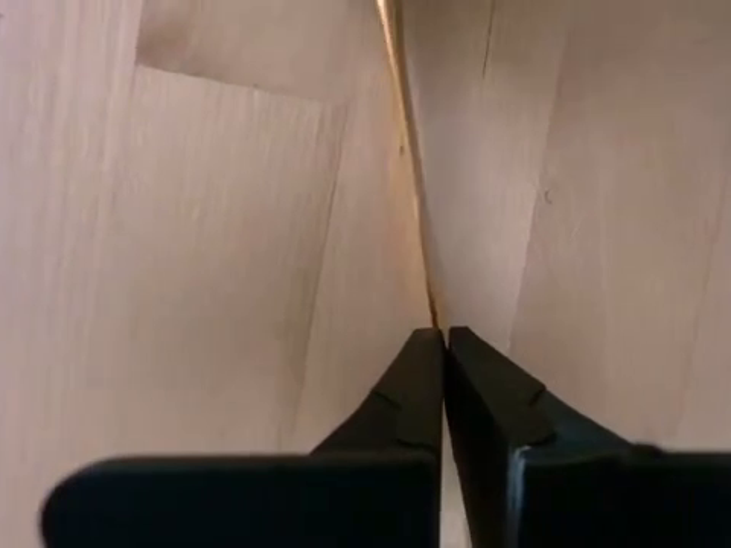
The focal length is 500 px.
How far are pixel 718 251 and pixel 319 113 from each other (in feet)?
0.32

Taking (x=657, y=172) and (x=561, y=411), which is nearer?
(x=561, y=411)

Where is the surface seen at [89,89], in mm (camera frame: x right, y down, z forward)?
(-57, -38, 104)

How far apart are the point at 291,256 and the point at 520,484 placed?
0.07m

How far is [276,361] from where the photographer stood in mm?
109

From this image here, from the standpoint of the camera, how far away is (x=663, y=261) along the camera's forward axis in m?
0.11

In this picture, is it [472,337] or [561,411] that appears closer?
[561,411]

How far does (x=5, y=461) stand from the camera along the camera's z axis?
11.0 cm

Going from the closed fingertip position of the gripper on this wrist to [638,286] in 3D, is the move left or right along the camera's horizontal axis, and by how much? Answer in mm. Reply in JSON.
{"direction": "right", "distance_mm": 46}

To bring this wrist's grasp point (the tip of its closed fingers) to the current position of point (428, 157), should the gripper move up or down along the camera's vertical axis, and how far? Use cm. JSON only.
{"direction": "up", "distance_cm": 4.3}

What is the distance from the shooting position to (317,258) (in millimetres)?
108

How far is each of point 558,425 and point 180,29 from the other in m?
0.10

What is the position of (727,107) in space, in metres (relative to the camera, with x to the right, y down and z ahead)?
(0.083, -0.038, 0.107)

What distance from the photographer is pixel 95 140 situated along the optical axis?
0.345ft

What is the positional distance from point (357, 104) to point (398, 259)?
34 mm

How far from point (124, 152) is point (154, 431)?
60mm

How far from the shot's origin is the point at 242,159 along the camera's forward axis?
10.6cm

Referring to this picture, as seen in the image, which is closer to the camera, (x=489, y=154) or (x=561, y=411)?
(x=561, y=411)

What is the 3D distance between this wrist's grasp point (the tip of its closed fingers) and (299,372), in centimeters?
3.2

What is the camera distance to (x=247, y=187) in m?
0.11

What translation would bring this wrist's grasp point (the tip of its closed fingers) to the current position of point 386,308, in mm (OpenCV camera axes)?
(-13, -11, 1)

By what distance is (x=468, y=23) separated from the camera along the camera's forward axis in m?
0.10

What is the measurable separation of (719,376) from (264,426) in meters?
0.11

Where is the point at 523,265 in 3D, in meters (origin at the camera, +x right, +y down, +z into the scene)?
(0.035, -0.002, 0.109)

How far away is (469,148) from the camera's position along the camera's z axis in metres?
0.11
